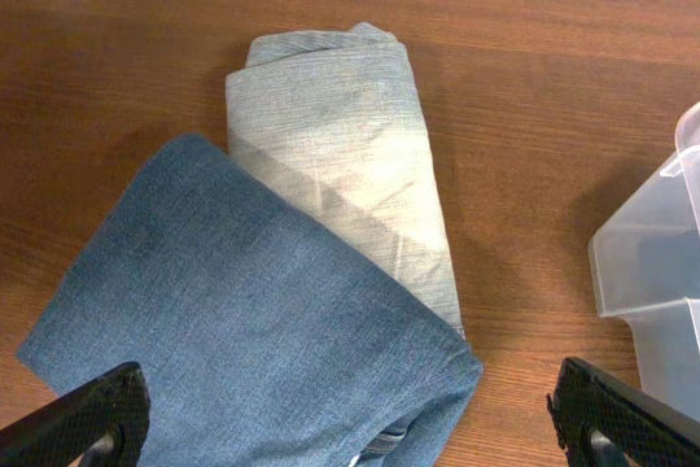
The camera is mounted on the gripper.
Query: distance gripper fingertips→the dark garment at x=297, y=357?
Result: ~0.133 m
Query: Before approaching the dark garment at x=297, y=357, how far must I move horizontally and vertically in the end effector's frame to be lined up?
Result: 0.030 m to the left and 0.083 m down
